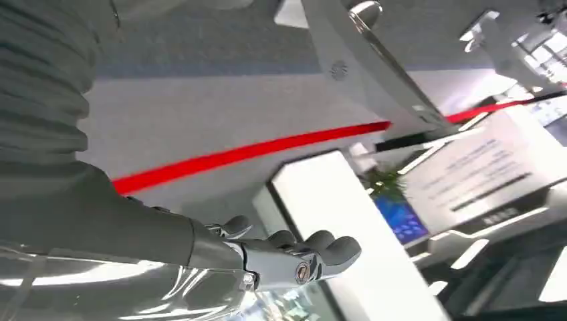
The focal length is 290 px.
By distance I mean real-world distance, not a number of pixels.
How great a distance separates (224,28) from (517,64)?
2.717 metres

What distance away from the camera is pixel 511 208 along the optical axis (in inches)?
236.78

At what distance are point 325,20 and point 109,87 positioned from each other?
1116 mm

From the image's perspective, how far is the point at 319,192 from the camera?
3.545 m

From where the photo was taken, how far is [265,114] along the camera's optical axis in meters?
2.466

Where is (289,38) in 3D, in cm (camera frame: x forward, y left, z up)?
(179.9, -3.4, 77.5)

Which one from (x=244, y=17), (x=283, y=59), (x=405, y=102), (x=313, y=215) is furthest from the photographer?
(x=313, y=215)

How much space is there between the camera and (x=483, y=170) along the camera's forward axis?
20.730 ft

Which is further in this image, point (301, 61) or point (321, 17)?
point (301, 61)

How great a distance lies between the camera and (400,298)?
10.163 ft

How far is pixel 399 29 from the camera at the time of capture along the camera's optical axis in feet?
7.533

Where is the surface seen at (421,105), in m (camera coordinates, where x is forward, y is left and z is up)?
(1.179, -0.564, 0.235)

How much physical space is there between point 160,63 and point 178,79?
0.533 feet

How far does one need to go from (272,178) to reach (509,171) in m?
5.333

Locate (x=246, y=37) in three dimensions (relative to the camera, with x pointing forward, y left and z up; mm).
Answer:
(1615, 209, 703)

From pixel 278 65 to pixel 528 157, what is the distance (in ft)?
20.465

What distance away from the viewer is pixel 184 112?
1.913 meters

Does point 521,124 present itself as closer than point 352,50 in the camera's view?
No

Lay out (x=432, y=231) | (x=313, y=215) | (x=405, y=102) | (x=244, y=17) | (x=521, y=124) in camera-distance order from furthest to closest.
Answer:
(x=432, y=231)
(x=521, y=124)
(x=313, y=215)
(x=244, y=17)
(x=405, y=102)

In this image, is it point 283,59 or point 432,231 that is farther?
point 432,231

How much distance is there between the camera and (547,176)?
557.6cm

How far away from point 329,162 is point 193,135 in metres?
2.159

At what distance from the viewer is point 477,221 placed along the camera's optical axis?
21.165 ft
